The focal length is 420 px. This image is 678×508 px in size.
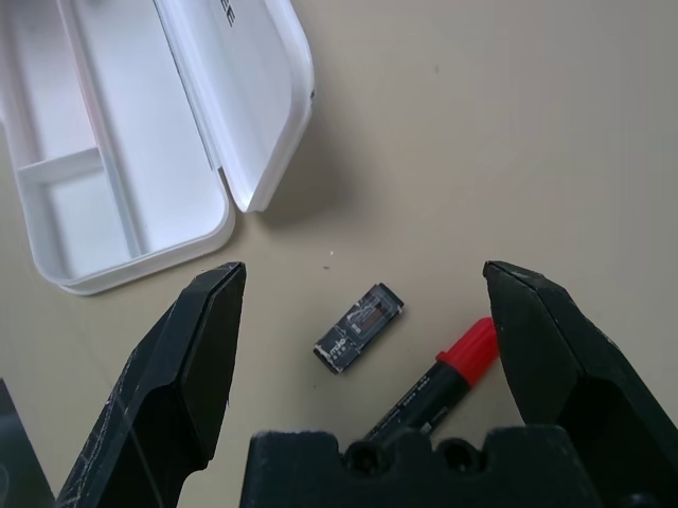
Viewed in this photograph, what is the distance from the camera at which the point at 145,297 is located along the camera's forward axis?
19.5 centimetres

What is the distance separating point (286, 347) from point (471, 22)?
8.50 inches

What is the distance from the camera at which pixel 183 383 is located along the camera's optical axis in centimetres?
8.1

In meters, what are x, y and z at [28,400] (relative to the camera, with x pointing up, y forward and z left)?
(-0.064, 0.179, 0.132)

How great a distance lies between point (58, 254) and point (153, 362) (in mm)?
151

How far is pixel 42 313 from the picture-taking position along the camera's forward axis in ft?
0.62

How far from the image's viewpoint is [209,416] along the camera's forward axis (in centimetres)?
9.3

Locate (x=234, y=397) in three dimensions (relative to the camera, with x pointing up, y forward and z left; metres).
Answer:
(-0.063, 0.183, 0.043)

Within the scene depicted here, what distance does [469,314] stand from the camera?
0.20 meters

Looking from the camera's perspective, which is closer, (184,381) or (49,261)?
(184,381)

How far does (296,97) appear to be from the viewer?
0.13 meters

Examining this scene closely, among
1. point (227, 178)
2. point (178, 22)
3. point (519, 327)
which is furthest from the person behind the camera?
point (178, 22)

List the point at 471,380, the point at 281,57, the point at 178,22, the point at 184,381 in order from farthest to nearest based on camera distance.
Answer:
the point at 178,22 → the point at 471,380 → the point at 281,57 → the point at 184,381

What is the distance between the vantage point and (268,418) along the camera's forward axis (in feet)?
0.60

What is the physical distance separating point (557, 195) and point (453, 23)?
0.12 metres

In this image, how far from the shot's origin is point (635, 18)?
252 mm

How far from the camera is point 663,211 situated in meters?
0.22

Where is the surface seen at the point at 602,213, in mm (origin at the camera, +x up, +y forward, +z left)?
(21, 215, -140)

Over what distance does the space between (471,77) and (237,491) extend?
0.24 metres

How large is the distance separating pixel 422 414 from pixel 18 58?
278mm

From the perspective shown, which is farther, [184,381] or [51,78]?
[51,78]

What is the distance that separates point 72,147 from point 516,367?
0.23 meters

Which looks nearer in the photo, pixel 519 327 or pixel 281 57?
pixel 519 327
